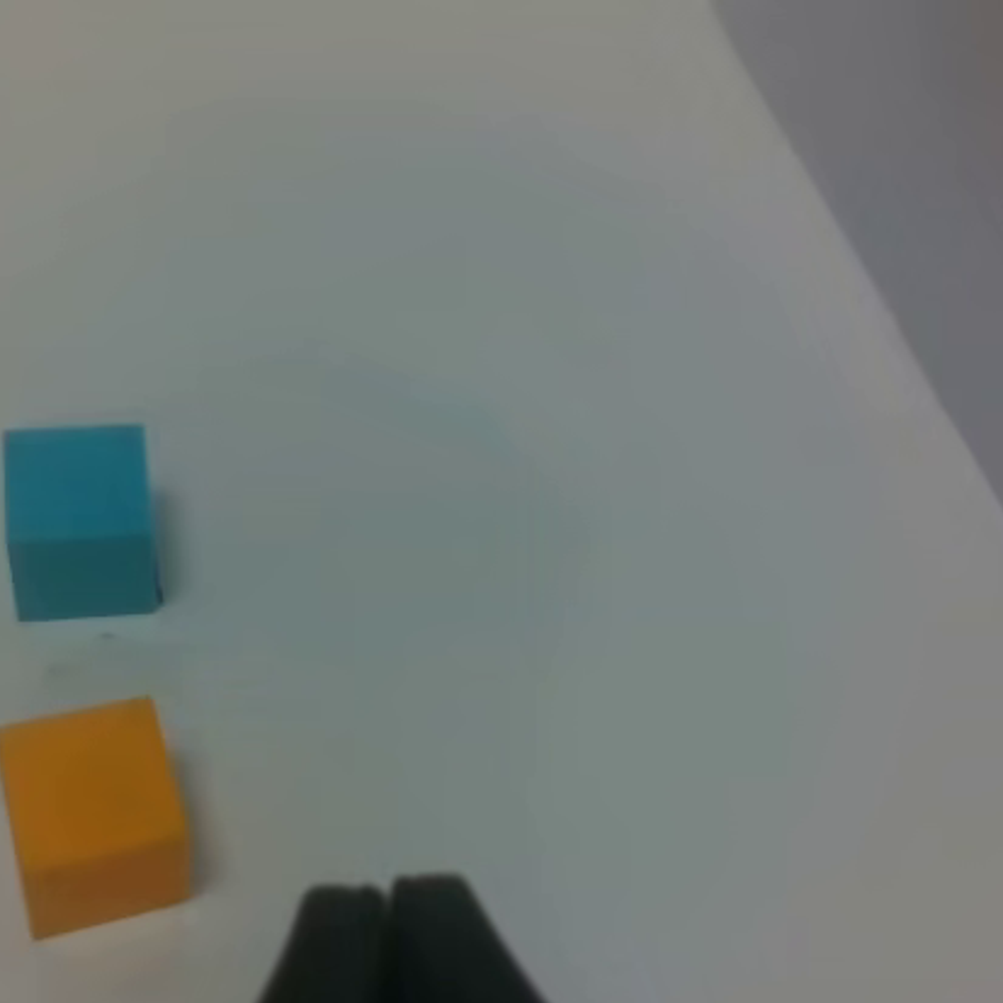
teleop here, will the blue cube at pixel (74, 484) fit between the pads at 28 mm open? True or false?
false
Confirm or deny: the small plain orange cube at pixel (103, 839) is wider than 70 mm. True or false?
false
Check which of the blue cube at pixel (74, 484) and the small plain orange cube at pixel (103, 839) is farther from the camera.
the blue cube
